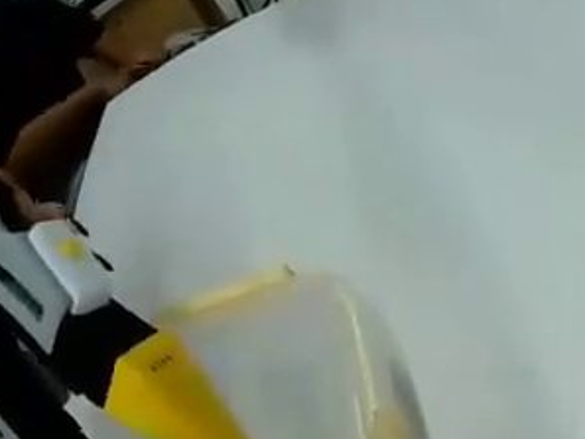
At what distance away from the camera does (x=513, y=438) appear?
14.0cm

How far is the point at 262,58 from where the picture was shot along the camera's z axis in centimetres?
41.9

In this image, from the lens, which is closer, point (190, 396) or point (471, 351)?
point (190, 396)

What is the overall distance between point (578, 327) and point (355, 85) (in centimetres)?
24.5

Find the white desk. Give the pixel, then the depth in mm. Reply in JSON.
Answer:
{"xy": [578, 199], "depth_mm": 190}

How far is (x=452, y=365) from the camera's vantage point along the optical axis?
6.74 inches

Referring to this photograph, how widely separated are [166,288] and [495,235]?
8.33 inches

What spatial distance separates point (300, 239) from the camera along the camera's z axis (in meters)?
0.251

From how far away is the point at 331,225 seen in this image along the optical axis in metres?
0.248

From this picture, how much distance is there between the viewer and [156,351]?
107 millimetres

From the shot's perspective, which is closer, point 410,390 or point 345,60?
point 410,390

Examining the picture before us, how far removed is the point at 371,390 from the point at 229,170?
0.680ft

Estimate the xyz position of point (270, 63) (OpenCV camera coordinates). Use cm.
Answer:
(-2.4, -16.0, 40.4)

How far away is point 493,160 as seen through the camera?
0.748ft

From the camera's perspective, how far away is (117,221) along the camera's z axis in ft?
1.150

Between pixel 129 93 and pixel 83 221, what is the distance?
24.0 centimetres

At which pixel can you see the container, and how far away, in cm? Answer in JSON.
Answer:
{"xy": [290, 438], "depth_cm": 17.0}

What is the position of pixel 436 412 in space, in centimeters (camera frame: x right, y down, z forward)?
(6.4, 8.5, 16.1)

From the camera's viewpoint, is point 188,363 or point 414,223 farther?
point 414,223
